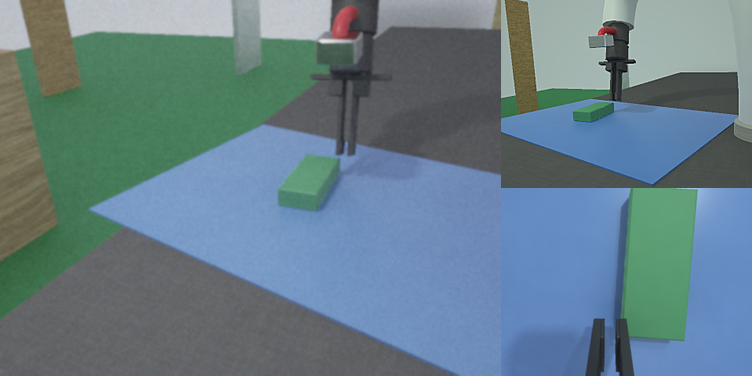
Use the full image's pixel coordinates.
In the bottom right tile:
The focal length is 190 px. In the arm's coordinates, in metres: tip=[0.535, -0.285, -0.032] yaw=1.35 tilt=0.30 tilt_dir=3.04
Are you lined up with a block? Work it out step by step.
Block: at (658, 261)
Going straight down, the gripper lands at: (611, 321)
Offset right in the picture ≈ 0.030 m
Offset up in the picture ≈ 0.045 m
Picture right, in the arm's axes = (cos(yaw), sin(yaw)) = (cos(1.35), sin(1.35)) = (0.219, 0.976)
Picture up, in the arm's axes = (-sin(yaw), cos(yaw)) = (-0.976, 0.219)
Move = offset right * picture right + offset up * picture up = 0.030 * (0.219, 0.976) + 0.045 * (-0.976, 0.219) = (-0.037, 0.039) m
Goal = tip + move = (0.535, -0.285) + (-0.037, 0.039) = (0.498, -0.246) m
Length of the move = sqrt((-0.037)^2 + 0.039^2) = 0.054 m
Lined up (within 0.02 m)? 0.054 >= 0.02, so no
